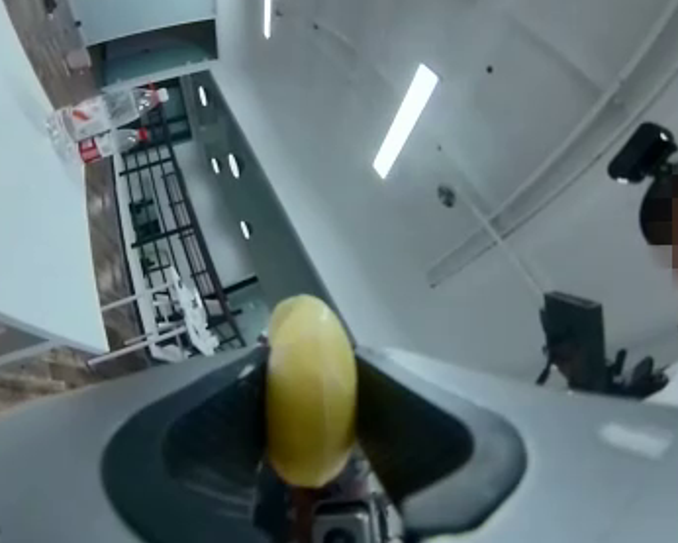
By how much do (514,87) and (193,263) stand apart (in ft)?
13.547

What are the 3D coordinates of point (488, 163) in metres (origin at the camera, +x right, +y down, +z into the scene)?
(1.448, -0.959, 2.565)

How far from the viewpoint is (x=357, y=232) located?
4021 millimetres

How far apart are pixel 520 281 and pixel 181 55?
5.989m

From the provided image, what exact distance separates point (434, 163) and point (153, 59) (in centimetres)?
489.5

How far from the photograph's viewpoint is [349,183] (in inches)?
164.72

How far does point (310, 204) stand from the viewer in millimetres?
3885

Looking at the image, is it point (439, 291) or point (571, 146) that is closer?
point (571, 146)

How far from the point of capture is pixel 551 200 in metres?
1.997

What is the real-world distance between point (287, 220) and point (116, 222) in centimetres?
216.2

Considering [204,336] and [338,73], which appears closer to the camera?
[204,336]

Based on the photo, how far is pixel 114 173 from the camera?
3.277 m

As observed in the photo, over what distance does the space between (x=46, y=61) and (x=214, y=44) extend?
3348mm

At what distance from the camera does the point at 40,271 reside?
0.349m

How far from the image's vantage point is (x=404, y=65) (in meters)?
2.775

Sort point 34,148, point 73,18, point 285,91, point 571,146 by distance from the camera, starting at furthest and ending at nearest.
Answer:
1. point 285,91
2. point 73,18
3. point 571,146
4. point 34,148

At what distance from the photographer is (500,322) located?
3.083 metres

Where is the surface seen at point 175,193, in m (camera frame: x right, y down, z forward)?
(-2.394, -1.082, 3.805)

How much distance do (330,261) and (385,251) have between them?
82.9cm

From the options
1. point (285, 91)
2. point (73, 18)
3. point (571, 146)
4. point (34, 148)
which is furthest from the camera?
point (285, 91)

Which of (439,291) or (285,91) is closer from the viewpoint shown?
(439,291)

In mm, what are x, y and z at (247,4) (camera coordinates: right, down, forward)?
(-1456, -4458, 3547)

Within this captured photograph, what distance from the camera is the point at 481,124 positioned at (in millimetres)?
2429
